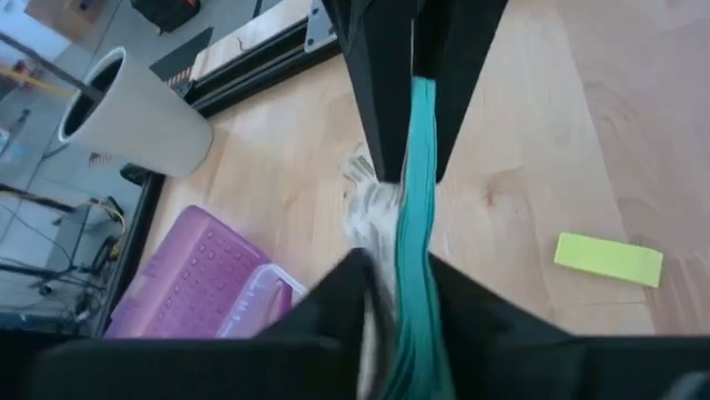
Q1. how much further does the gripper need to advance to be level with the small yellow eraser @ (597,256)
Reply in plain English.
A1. The small yellow eraser @ (597,256): 8.8 centimetres.

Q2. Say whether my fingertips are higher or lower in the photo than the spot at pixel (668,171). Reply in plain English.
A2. In the photo, the fingertips appear lower than the spot at pixel (668,171).

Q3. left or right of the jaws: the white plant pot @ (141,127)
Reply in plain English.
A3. Confirmed: left.

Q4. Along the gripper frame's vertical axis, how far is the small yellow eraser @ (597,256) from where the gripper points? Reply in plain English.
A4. Move 4.4 centimetres down.

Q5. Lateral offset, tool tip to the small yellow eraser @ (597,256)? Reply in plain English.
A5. Best guess: 12.9 centimetres to the right.

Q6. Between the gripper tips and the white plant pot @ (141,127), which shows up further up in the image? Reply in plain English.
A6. The white plant pot @ (141,127) is further up in the image.

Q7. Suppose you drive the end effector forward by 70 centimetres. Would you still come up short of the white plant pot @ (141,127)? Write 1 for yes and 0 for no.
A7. 0

